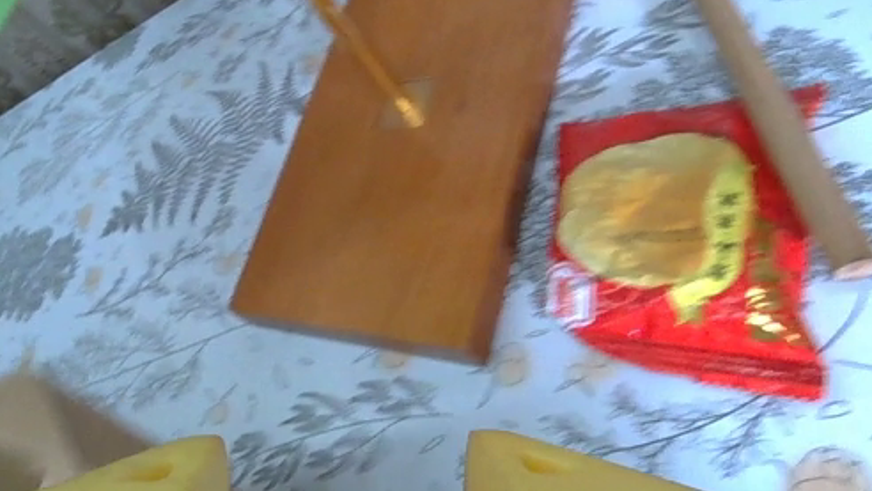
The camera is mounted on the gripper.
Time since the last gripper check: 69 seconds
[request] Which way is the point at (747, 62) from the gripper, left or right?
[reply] From what I can see, right.
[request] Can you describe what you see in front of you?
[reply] A brown wooden board and a shiny red packet lie on a pale cloth printed with grey ferns and leafy sprigs. A thin orange-brown stick reaches onto the board, and a thicker wooden rod lies across part of the packet. Two yellow gripper fingers show at the bottom edge, and the picture is somewhat blurry.
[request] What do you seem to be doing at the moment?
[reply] I seem to be moving my open gripper over some items on a table, but the exact task isn't clear.
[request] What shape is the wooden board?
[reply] The board is a flat rectangle.
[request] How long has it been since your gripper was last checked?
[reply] It has been 69 seconds since the last gripper check.
